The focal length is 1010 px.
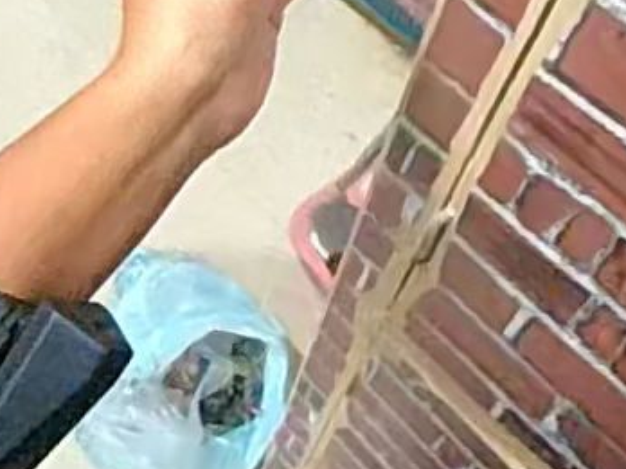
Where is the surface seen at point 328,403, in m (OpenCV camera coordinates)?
(0.007, 0.141, 0.873)

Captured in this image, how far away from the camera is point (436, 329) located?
0.639m

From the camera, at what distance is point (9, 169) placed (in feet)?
1.152

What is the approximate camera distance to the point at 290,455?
3.430ft

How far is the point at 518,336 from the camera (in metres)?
0.570

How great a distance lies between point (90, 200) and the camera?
35.9cm

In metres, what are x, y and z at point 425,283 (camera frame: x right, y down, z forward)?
(0.060, 0.027, 0.611)

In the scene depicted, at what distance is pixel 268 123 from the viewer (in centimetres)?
160.3

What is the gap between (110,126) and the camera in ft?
1.176

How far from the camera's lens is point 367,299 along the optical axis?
0.689 m

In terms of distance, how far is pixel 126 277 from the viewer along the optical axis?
57.47 inches

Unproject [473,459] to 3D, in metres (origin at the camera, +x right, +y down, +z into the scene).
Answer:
(0.101, 0.149, 0.716)

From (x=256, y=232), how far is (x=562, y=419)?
1.084 m
